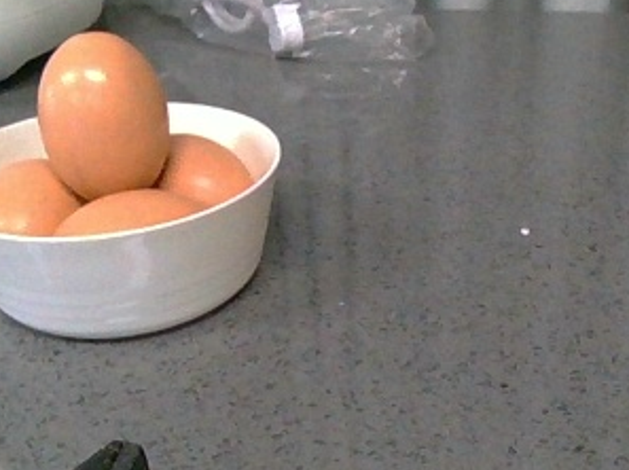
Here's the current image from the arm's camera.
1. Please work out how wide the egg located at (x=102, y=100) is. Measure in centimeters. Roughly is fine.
4 cm
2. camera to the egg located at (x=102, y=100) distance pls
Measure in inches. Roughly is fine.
11 in
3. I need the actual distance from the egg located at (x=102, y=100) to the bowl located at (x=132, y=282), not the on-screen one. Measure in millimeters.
64 mm
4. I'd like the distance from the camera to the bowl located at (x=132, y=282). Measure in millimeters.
263 mm
